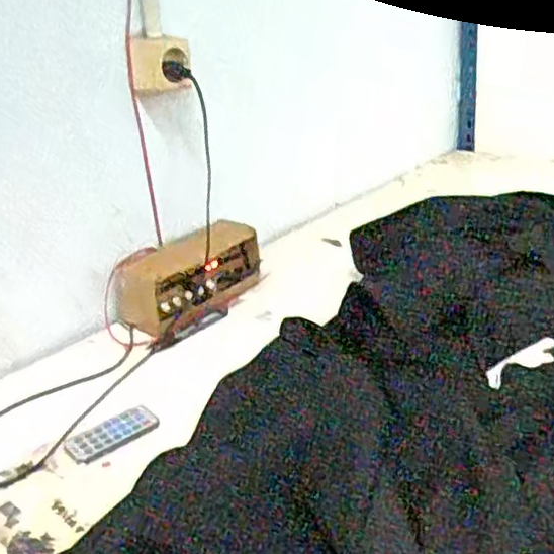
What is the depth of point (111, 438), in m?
0.64
